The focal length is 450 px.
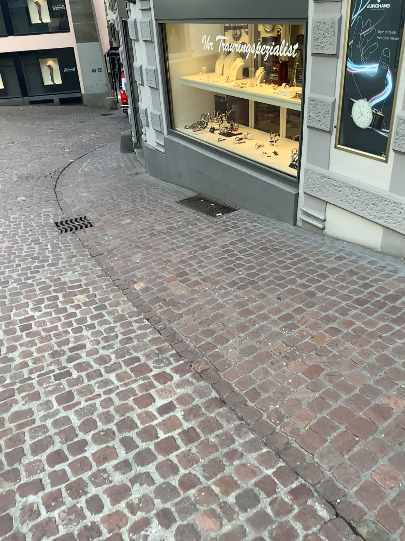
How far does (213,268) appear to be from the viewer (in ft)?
11.8

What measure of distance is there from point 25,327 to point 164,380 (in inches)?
46.1

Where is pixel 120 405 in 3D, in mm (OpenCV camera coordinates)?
(-405, 702, 2246)

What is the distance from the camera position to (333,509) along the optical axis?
1660mm

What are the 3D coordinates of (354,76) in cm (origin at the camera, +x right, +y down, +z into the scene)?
(108, -133, 318)

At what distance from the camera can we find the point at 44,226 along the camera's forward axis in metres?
4.97

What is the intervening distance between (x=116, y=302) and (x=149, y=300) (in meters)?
0.25

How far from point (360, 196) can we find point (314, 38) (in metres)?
1.22

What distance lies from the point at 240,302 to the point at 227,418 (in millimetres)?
1063

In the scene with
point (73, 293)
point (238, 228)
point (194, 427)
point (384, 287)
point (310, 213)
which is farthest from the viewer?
point (238, 228)

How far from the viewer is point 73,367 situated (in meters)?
2.57

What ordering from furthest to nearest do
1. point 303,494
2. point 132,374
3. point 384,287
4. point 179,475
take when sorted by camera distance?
point 384,287, point 132,374, point 179,475, point 303,494

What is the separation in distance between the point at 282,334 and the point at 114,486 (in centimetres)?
129

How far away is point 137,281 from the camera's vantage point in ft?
11.7

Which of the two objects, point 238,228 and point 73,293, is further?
point 238,228

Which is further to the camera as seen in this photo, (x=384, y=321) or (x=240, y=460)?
(x=384, y=321)

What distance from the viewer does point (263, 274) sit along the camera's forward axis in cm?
337

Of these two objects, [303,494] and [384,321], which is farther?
[384,321]

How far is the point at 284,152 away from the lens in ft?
15.7

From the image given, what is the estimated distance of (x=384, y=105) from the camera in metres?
3.03

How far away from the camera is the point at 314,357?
2428 millimetres

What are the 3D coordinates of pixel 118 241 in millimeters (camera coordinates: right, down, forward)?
(-818, -232, 4422)

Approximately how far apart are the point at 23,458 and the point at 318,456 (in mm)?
1267
